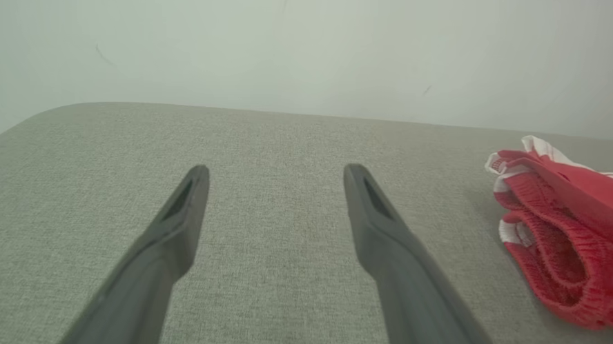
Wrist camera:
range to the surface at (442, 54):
60 cm
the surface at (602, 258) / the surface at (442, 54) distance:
47 cm
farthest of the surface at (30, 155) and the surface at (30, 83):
the surface at (30, 83)
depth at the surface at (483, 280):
24 cm
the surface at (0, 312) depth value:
18 cm
